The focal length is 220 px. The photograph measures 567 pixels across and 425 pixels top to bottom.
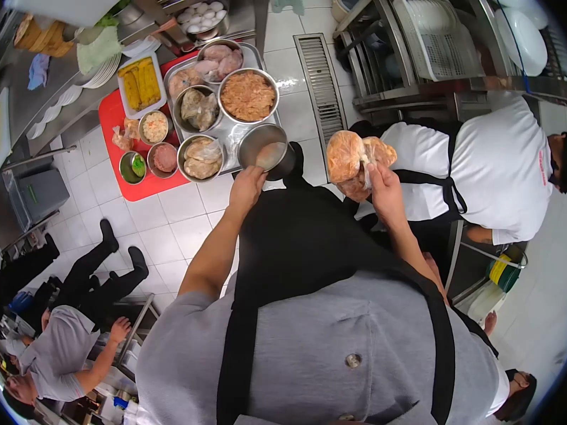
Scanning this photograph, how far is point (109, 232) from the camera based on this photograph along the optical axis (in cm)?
132.0

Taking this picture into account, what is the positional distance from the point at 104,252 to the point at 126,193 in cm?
112.0

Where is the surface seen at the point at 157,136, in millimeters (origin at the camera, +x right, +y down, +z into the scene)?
(-428, -259, 622)

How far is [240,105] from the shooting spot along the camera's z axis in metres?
0.552

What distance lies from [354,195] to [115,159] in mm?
895

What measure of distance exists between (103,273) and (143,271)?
1.823 feet

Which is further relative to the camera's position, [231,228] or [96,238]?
[96,238]

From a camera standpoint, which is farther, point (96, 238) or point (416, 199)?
point (96, 238)

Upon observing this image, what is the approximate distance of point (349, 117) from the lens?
49.33 inches

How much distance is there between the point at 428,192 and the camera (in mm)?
482

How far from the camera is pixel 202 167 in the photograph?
0.649 m

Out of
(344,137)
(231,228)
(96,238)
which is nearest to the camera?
(344,137)

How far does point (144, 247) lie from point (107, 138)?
40.61 inches

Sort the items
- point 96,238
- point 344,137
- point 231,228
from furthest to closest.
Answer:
point 96,238
point 231,228
point 344,137

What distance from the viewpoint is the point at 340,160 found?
42.0 centimetres

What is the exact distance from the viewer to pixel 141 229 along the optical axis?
1367mm

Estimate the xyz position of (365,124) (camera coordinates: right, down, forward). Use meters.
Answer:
(0.505, -0.522, 1.176)

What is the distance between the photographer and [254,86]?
54.0 cm

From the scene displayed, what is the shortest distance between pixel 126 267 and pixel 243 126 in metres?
1.567

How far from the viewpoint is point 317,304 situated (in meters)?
0.191

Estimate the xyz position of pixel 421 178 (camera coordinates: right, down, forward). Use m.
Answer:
(0.362, -0.083, 0.480)

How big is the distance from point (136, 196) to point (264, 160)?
546mm
